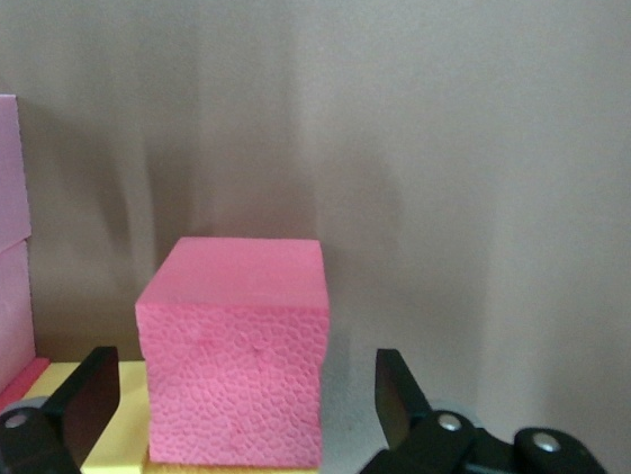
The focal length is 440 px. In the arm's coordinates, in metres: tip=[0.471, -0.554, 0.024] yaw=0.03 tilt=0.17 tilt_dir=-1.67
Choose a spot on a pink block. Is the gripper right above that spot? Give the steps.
Pink block: pixel (231, 350)
Where the gripper would land: (247, 373)
Gap right in the picture ~ -0.002 m
Gap up in the picture ~ 0.027 m
Picture right, in the arm's axes = (cos(yaw), sin(yaw)) = (cos(0.03), sin(0.03)) = (1.000, 0.030)
Picture up, in the arm's axes = (-sin(yaw), cos(yaw)) = (-0.030, 1.000)
Move = gap right * picture right + gap up * picture up = -0.002 * (1.000, 0.030) + 0.027 * (-0.030, 1.000) = (-0.003, 0.027) m
Goal = tip + move = (0.471, -0.554) + (-0.003, 0.027) = (0.468, -0.527) m
Distance to move = sqrt((-0.003)**2 + 0.027**2) = 0.027 m
Lined up (within 0.02 m)? 0.027 >= 0.02, so no
